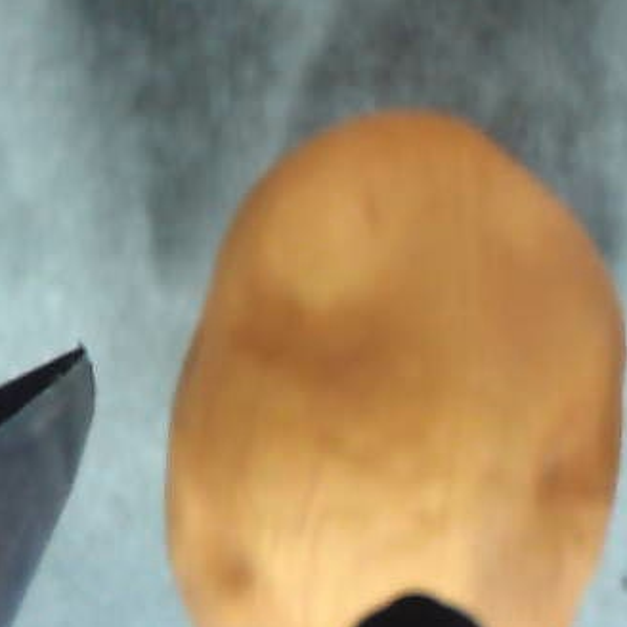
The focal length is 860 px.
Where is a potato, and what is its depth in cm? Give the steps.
Pixel: (396, 390)
Endpoints: (396, 111), (396, 597)
Apparent size = 597 - 111 = 486 px
Physical size ≈ 5.5 cm
Depth = focal length · physical size / apparent size = 860 · 5.5 / 486 = 9.7 cm
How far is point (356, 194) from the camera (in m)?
0.097
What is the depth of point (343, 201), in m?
0.097
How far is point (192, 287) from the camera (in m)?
0.151
